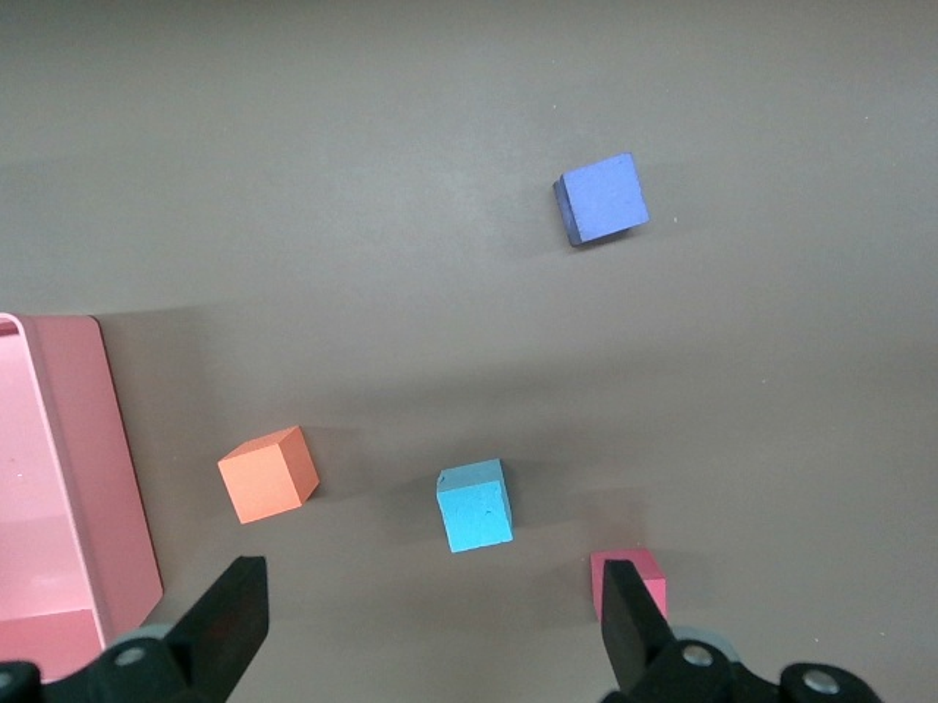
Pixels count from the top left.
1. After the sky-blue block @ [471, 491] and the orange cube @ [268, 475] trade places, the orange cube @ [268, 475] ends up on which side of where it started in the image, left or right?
right
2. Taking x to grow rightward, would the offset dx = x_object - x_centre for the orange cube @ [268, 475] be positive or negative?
negative
